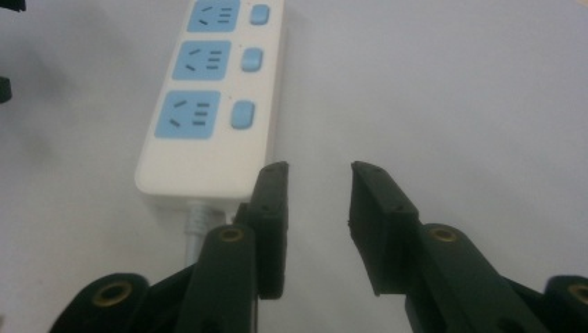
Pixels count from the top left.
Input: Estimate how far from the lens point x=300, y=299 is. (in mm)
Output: 158 mm from the camera.
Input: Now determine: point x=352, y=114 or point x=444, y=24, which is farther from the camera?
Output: That's point x=444, y=24.
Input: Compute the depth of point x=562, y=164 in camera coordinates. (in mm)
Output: About 182 mm from the camera.
